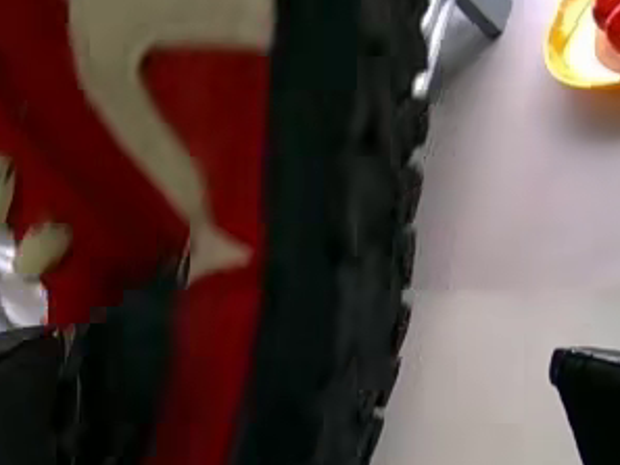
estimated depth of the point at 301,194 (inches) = 4
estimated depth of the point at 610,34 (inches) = 20
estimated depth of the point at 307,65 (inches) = 4
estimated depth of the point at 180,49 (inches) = 4
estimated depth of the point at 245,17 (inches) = 4
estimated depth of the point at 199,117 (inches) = 4
